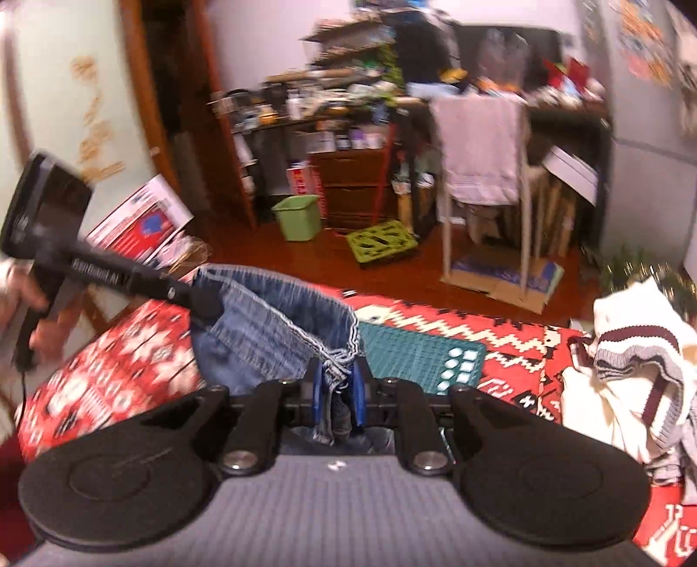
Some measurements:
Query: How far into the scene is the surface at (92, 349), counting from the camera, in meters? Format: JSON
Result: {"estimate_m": 0.481}
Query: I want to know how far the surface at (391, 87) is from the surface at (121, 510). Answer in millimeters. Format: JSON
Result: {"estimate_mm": 1852}
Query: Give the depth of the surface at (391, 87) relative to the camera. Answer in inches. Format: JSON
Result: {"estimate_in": 58.3}
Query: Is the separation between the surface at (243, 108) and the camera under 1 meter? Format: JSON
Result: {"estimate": false}
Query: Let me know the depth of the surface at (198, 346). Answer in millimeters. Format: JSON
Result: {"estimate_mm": 225}
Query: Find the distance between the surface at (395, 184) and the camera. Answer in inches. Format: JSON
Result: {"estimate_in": 65.3}
